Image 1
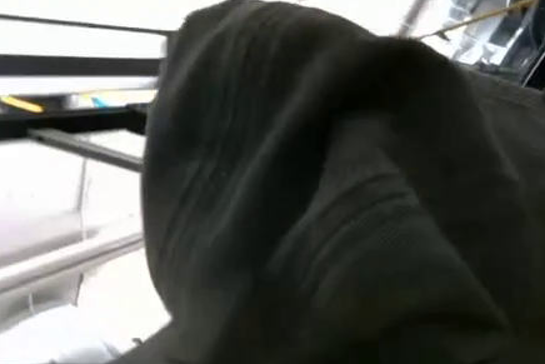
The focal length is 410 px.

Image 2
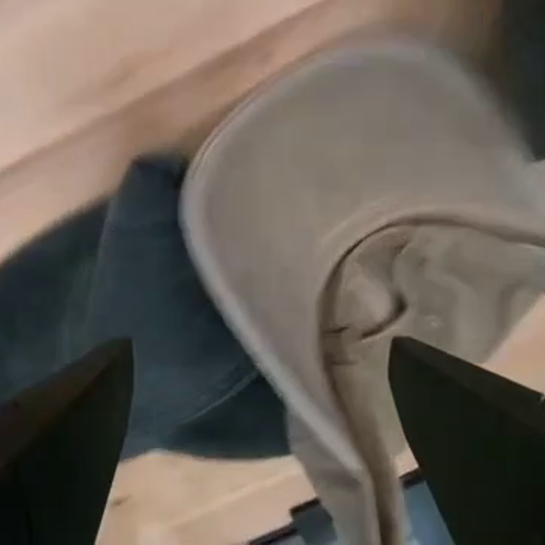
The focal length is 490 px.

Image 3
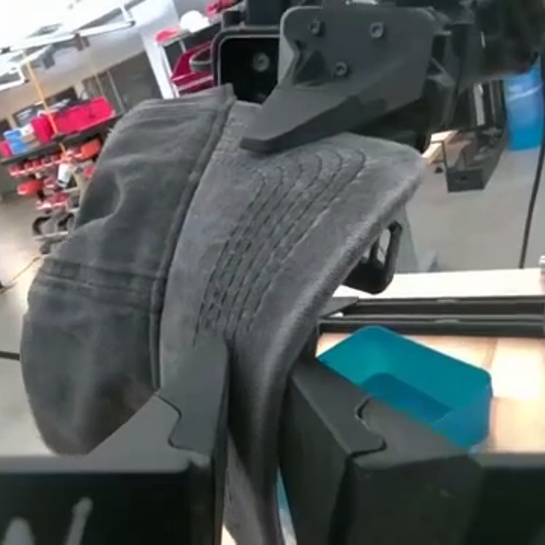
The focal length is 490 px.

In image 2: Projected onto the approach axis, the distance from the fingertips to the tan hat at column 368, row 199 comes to 12.5 cm.
